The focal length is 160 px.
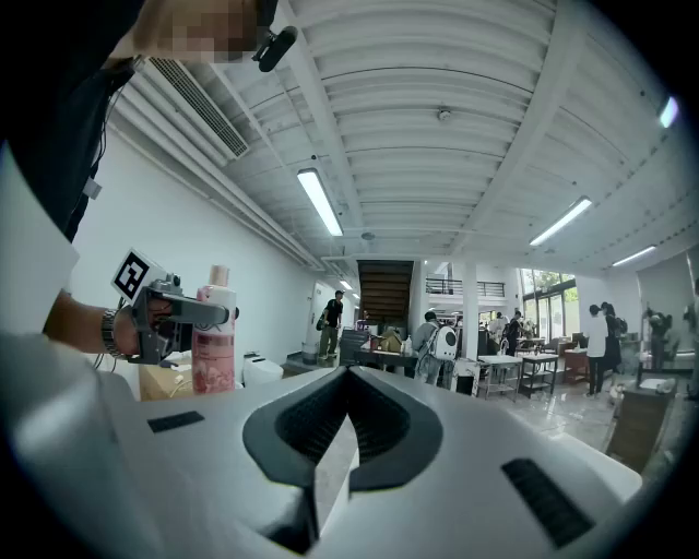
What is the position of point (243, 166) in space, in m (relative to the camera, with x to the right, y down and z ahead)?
(-1.276, -1.383, 1.529)

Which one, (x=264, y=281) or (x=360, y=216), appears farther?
(x=264, y=281)

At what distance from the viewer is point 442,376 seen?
100.80 inches

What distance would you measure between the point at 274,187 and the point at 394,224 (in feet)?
6.07

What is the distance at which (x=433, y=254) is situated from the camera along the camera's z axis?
2.93 m

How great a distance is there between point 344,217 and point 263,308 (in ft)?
6.70

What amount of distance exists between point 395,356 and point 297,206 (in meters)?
2.68

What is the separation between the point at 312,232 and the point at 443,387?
363.0cm

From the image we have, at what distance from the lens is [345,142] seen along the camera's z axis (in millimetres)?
1280

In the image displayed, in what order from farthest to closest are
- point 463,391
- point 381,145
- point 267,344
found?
point 267,344, point 463,391, point 381,145

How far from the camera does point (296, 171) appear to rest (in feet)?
5.41

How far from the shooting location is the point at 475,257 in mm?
2772

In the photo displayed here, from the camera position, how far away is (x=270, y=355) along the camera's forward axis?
2.76 m

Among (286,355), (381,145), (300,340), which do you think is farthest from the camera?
(300,340)

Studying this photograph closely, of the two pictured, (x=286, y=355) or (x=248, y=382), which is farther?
(x=286, y=355)

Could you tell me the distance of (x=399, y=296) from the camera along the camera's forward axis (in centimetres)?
416.7

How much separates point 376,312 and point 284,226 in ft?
10.36

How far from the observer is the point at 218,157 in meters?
1.09

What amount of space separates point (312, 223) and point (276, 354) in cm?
257.3

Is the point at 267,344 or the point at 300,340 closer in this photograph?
the point at 267,344

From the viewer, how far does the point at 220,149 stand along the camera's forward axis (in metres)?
1.07

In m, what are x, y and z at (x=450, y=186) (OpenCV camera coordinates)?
(1.162, -1.116, 1.586)

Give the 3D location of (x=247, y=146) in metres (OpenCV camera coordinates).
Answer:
(-0.956, -1.263, 1.133)
